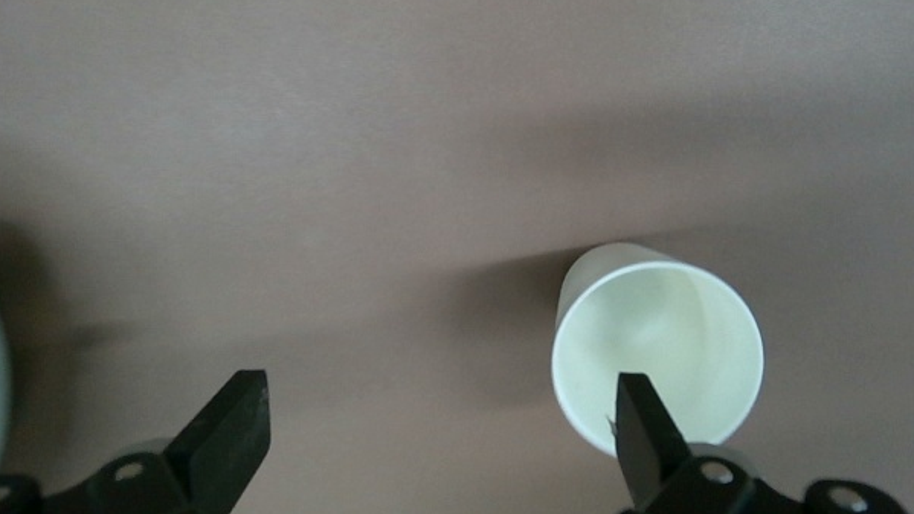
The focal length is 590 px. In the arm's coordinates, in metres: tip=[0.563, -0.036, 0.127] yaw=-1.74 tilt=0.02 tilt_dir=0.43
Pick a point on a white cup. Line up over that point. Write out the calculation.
White cup: pixel (638, 311)
Going straight down, the gripper lands at: (462, 286)
Gap right in the picture ≈ 0.089 m
Gap up in the picture ≈ -0.014 m
Picture right, in the arm's axes = (cos(yaw), sin(yaw)) = (cos(-1.74), sin(-1.74)) = (-0.168, -0.986)
Picture up, in the arm's axes = (-sin(yaw), cos(yaw)) = (0.986, -0.168)
Move = gap right × picture right + gap up × picture up = 0.089 × (-0.168, -0.986) + (-0.014) × (0.986, -0.168) = (-0.029, -0.085) m
Target = tip + move = (0.563, -0.036) + (-0.029, -0.085) = (0.534, -0.121) m
Length of the move = √((-0.029)² + (-0.085)²) = 0.090 m
Already lined up (within 0.02 m)? 0.090 ≥ 0.02, so no
